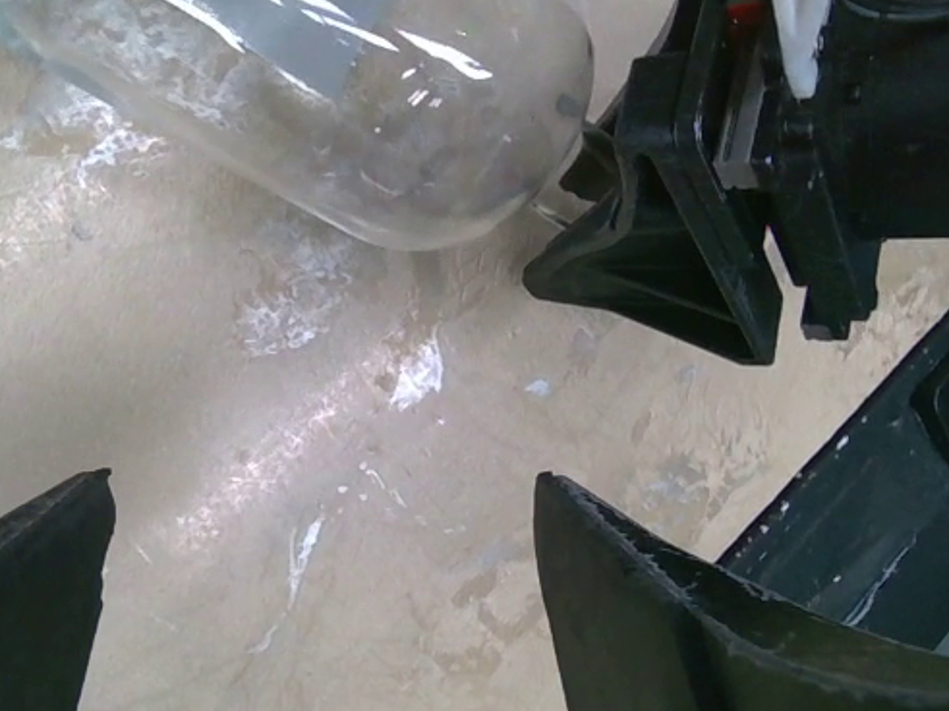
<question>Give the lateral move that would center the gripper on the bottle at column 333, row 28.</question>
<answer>right: 0.1 centimeters</answer>
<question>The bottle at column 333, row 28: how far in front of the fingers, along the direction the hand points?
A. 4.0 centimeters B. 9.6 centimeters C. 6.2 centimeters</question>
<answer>B.</answer>
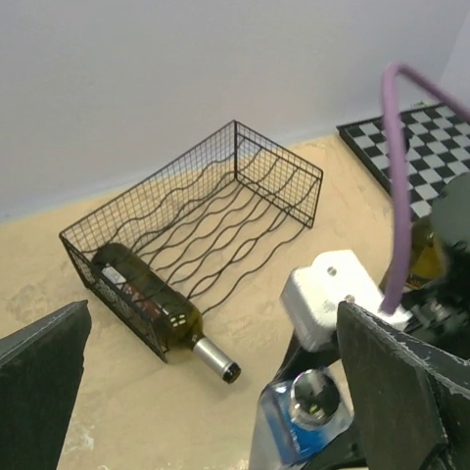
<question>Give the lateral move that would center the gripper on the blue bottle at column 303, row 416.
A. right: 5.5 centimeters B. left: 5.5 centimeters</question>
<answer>A.</answer>
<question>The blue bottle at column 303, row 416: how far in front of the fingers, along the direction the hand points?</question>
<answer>2.2 centimeters</answer>
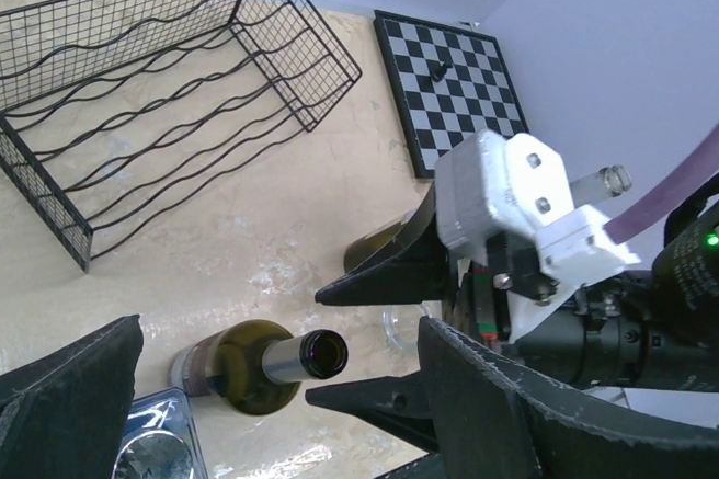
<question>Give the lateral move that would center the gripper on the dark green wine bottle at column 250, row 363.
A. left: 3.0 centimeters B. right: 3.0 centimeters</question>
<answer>A.</answer>
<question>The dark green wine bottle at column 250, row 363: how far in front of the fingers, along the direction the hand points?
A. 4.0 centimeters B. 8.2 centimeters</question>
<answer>B.</answer>
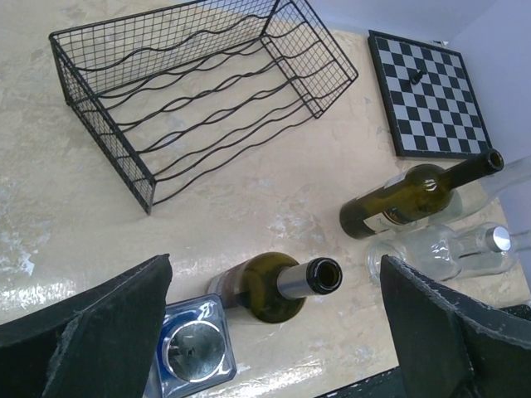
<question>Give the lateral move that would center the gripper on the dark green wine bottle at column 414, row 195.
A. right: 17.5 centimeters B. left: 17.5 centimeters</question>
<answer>A.</answer>
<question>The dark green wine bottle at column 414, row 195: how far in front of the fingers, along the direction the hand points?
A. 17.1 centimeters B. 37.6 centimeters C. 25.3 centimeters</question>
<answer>C.</answer>
